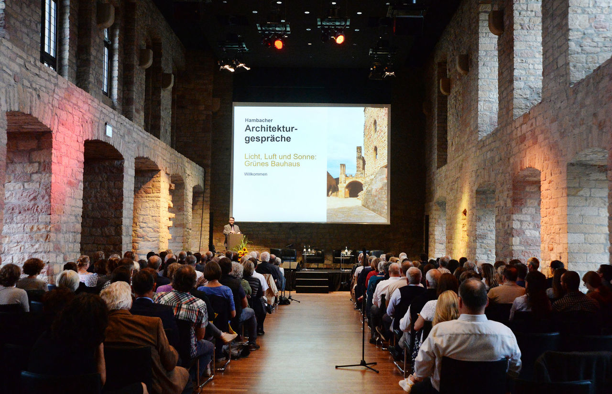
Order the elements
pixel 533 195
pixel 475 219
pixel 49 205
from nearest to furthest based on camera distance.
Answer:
pixel 49 205, pixel 533 195, pixel 475 219

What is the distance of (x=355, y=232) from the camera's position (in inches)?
646

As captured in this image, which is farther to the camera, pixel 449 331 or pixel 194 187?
pixel 194 187

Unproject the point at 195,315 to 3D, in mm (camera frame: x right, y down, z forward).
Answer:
(-799, 854, 3770)

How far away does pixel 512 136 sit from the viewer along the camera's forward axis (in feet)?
29.5

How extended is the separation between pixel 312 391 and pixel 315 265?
1181 cm

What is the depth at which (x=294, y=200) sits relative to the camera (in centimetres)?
1590

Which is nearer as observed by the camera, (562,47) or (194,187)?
(562,47)

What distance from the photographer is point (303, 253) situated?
16.2 m

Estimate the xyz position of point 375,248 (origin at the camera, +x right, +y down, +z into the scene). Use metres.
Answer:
(2.19, 1.62, 16.42)

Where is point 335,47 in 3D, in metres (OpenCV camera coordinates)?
(0.84, -4.18, 14.62)

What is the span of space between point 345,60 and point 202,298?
1270 cm

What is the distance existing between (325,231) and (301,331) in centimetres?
911

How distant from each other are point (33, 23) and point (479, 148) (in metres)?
8.40

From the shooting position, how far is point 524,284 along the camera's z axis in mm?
5707

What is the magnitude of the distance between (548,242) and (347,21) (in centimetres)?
594

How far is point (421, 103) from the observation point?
16688mm

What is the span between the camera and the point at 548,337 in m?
3.52

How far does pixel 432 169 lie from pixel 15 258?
11.7m

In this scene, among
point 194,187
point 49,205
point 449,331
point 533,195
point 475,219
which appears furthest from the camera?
point 194,187

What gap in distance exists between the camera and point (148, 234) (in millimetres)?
11398

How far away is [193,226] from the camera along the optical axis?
16.0m

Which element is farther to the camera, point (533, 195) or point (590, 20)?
point (533, 195)
